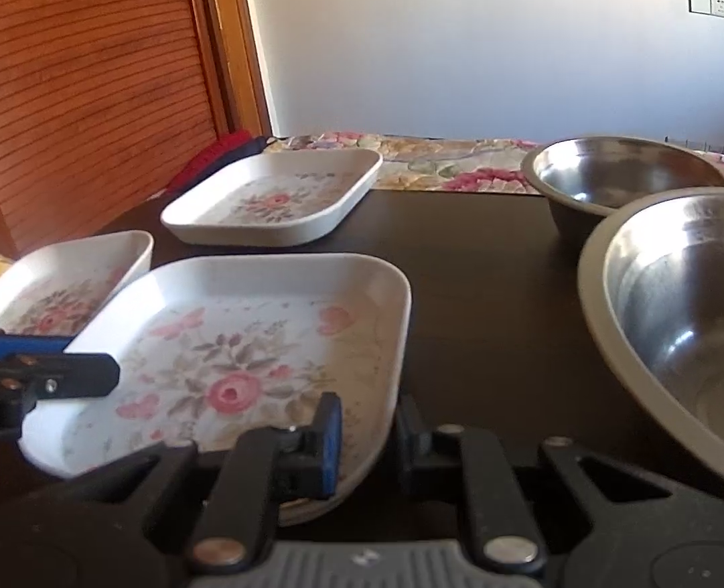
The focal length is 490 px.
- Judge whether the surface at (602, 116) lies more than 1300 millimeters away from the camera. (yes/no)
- yes
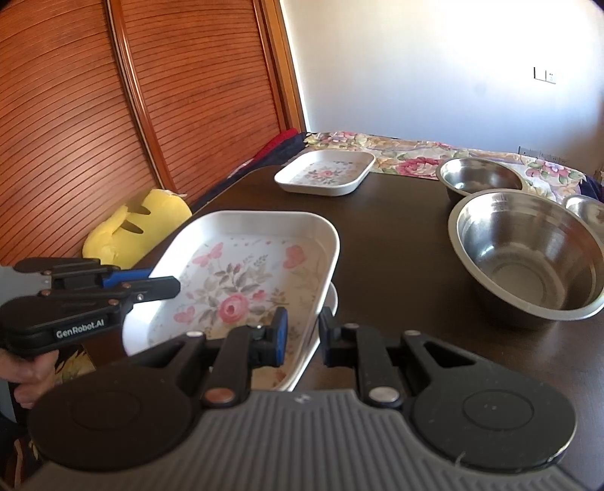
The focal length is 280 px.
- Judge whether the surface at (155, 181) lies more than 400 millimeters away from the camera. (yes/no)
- yes
